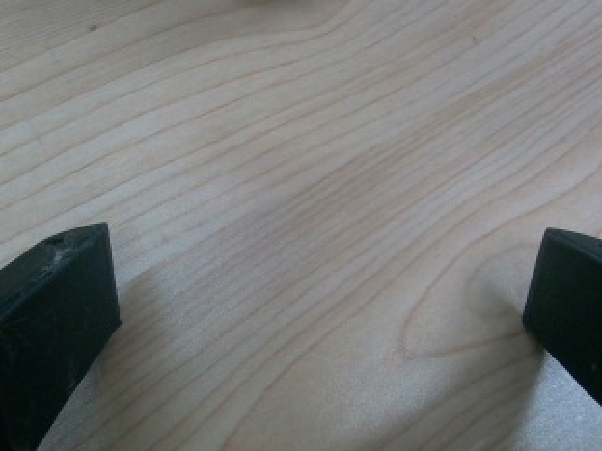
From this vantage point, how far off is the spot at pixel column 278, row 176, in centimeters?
Roughly 11.2 cm from the viewpoint.
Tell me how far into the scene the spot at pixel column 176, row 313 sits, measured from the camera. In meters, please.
Somewhere near 0.095 m.
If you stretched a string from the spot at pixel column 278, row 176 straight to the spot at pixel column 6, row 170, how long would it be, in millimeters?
~73 mm
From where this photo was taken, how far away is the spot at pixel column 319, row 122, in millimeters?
I'd estimate 120 mm.
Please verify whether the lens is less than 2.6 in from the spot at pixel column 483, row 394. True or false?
false
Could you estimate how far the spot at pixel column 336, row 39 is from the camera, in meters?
Close to 0.133 m.
